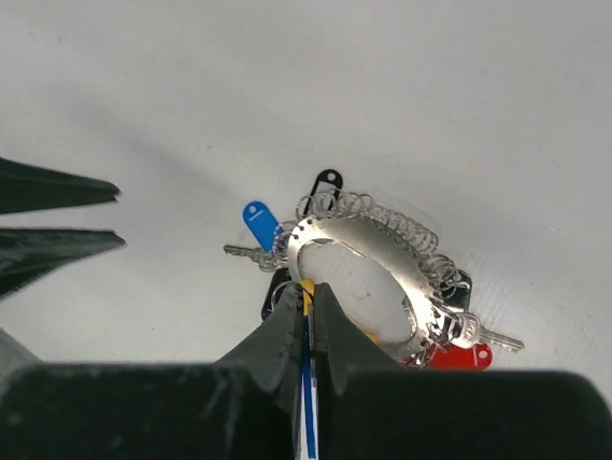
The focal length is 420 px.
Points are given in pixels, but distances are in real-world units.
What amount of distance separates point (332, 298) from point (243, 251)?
0.762 feet

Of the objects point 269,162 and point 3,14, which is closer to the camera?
point 269,162

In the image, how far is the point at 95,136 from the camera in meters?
0.392

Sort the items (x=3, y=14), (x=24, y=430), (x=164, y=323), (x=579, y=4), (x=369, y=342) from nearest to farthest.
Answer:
(x=24, y=430) < (x=369, y=342) < (x=579, y=4) < (x=164, y=323) < (x=3, y=14)

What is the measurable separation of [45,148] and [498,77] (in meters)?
0.406

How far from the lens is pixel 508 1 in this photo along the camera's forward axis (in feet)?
1.010

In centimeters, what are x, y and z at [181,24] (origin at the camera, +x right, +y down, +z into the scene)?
(-11.0, -18.2, 37.6)

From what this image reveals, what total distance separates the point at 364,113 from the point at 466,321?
0.576ft

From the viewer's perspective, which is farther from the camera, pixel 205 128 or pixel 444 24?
pixel 205 128

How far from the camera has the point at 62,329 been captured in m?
0.390

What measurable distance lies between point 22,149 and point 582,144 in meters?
0.488

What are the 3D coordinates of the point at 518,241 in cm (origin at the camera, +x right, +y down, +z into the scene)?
(15.4, 0.9, 29.7)

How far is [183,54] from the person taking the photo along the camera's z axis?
0.373m

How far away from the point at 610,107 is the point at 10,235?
1.173 ft

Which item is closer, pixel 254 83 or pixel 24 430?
pixel 24 430

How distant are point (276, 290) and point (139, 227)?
0.140m

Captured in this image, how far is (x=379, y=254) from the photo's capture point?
0.320 metres

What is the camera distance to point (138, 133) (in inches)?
14.99

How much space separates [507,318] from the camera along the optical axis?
0.296 metres

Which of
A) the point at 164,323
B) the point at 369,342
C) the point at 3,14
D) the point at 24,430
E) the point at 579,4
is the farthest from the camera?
the point at 3,14

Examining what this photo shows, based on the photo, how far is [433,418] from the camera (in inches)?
1.22

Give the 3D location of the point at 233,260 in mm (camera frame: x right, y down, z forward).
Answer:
(-60, 25, 351)

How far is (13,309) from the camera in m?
0.406
